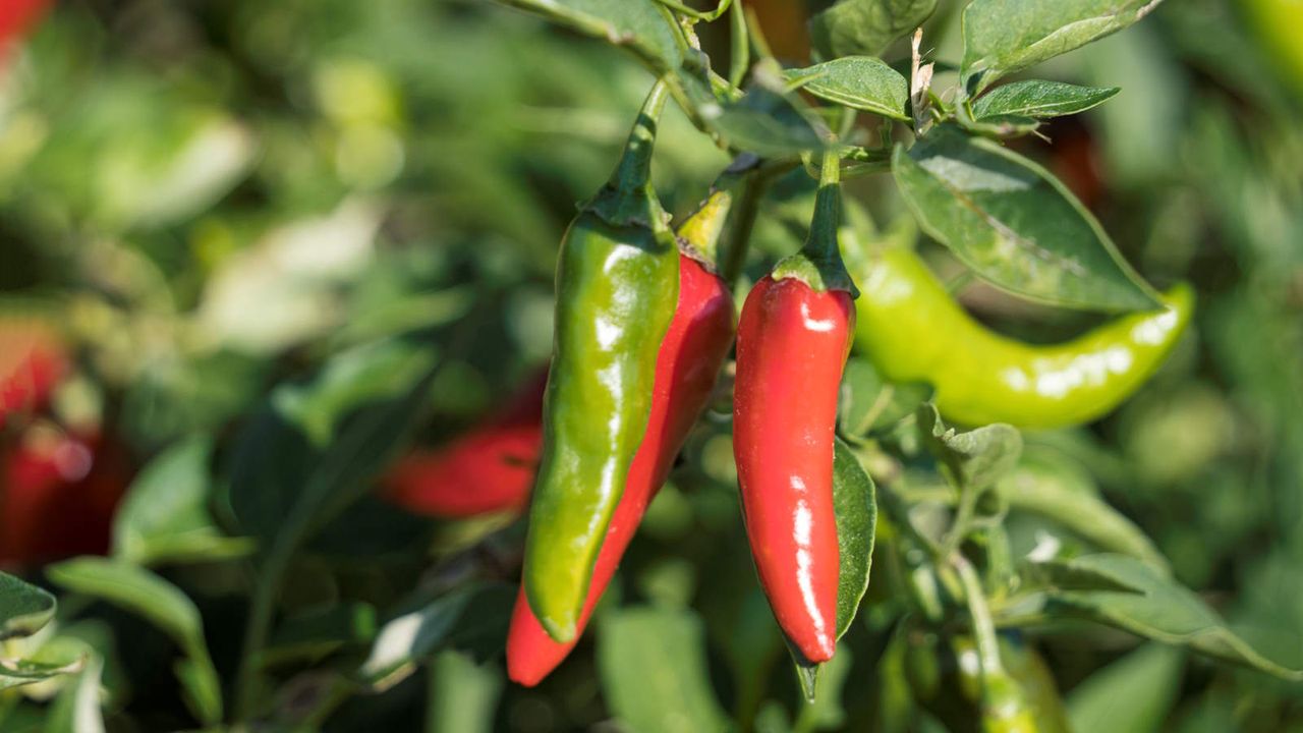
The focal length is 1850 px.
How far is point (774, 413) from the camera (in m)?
0.336
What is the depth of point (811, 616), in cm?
33.1
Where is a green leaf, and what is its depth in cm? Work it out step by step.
Position in the image: (1014, 224)
Edge pixels: (897, 149), (1147, 307)
Size in the image = √((1147 − 897)² + (307 − 149)²) = 296 px
Real size ≈ 5.0 cm
Depth = focal length × real size ÷ size in the image = 1850 × 5.0 ÷ 296 = 31.2 cm
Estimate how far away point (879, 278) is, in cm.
41.8
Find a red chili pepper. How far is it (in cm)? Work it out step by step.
Position in the image: (796, 426)
Edge pixels: (800, 653), (832, 156)
Size in the image = √((832 − 800)² + (653 − 156)²) = 498 px
Real size ≈ 9.1 cm
Depth = focal length × real size ÷ size in the image = 1850 × 9.1 ÷ 498 = 33.8 cm
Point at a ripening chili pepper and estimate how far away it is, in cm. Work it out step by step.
Position in the image: (599, 376)
Edge pixels: (552, 634), (657, 82)
Size in the image = √((657 − 552)² + (634 − 82)²) = 562 px
Real size ≈ 10.3 cm
Depth = focal length × real size ÷ size in the image = 1850 × 10.3 ÷ 562 = 33.9 cm
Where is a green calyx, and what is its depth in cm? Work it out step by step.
Position in the image: (823, 237)
Edge pixels: (815, 290), (834, 145)
Size in the image = √((834 − 815)² + (290 − 145)²) = 146 px
Real size ≈ 2.7 cm
Depth = focal length × real size ÷ size in the image = 1850 × 2.7 ÷ 146 = 34.2 cm
